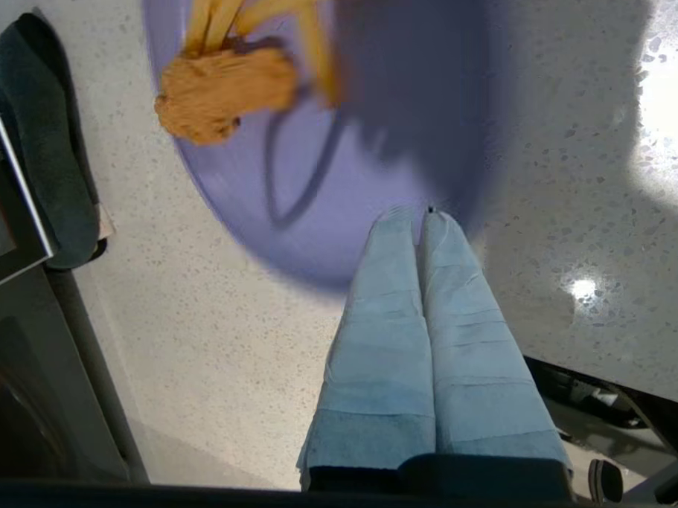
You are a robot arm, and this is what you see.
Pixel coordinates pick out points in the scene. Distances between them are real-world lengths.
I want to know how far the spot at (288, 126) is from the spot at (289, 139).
about 7 millimeters
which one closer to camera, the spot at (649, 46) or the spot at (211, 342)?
the spot at (649, 46)
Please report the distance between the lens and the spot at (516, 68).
about 194 millimeters
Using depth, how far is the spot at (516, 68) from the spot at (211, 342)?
about 290 millimeters
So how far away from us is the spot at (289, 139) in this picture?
about 254 millimeters
